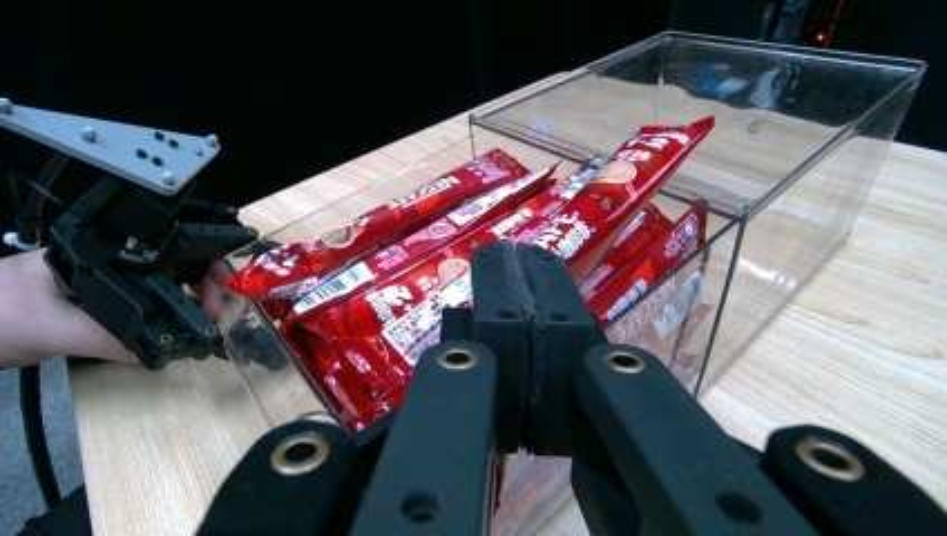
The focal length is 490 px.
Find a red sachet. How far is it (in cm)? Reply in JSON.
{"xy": [304, 260], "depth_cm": 19.5}
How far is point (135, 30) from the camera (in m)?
0.822
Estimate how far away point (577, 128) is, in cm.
32.1
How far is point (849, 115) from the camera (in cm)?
27.6
